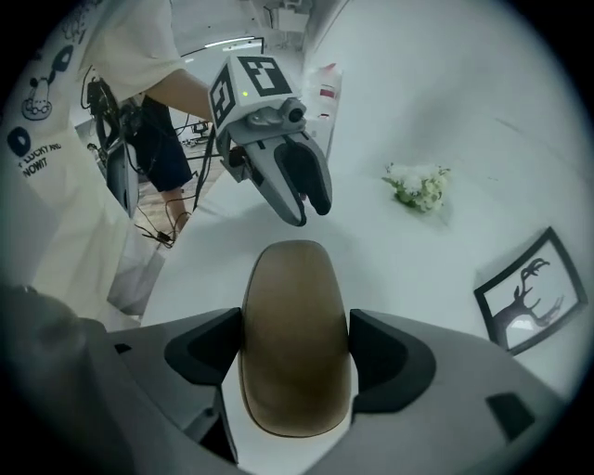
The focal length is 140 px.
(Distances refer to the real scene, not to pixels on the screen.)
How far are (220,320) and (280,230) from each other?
6.22 inches

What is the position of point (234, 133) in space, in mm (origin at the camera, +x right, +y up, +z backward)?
(-59, 103, -109)

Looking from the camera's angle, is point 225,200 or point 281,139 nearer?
point 281,139

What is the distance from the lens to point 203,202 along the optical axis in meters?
0.240

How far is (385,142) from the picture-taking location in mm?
492

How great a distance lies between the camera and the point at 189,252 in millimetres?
168

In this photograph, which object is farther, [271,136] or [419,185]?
[419,185]

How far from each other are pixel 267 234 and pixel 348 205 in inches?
6.86

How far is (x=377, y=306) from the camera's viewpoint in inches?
5.70

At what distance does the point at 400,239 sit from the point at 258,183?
0.250 m

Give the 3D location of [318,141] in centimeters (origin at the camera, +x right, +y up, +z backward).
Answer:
(21.5, 93.4, -115.9)

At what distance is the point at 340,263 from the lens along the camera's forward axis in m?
0.182

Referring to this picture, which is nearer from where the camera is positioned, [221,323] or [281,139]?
[221,323]

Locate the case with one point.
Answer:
(297, 279)

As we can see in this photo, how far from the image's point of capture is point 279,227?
212 millimetres

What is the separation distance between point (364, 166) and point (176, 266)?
2.869 feet

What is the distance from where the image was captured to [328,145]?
1184 mm

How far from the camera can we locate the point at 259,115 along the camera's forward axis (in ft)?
0.372
